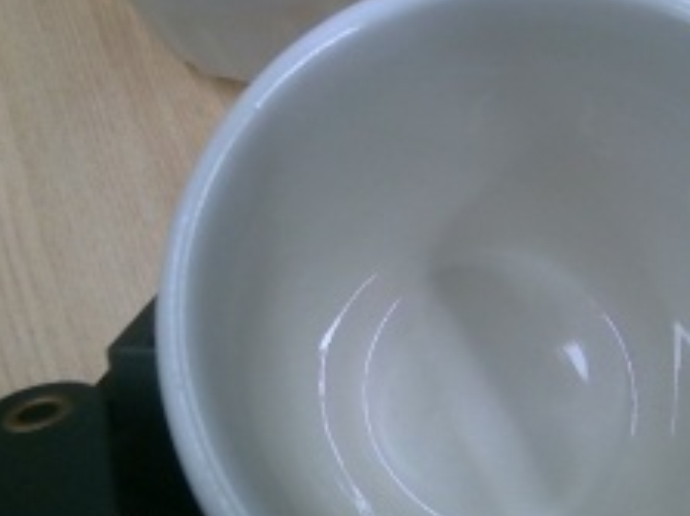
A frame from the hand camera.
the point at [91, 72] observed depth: 0.156 metres.
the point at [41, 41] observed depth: 0.160 metres.
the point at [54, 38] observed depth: 0.160 metres.
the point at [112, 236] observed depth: 0.144 metres.
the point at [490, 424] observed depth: 0.097 metres.
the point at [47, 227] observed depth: 0.147 metres.
